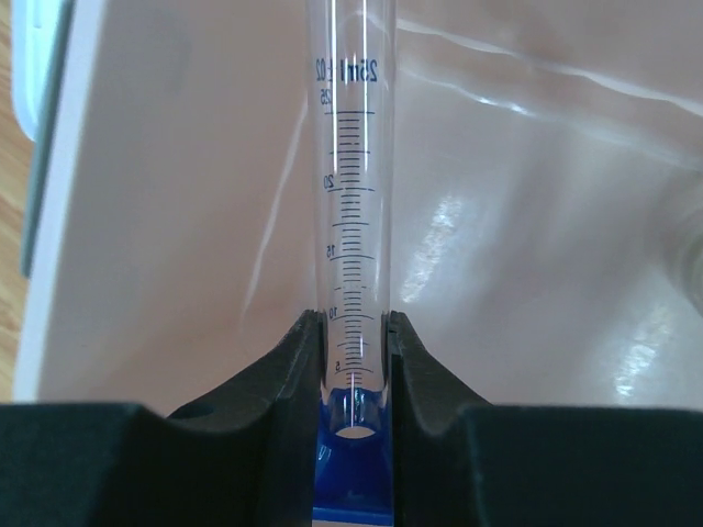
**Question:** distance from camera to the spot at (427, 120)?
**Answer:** I'd estimate 23.9 cm.

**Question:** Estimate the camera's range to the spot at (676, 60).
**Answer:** Its depth is about 19.1 cm.

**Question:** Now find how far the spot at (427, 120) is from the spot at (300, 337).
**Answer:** It's about 16.2 cm.

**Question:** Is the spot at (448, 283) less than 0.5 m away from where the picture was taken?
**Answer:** yes

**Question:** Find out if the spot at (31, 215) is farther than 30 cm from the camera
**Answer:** no

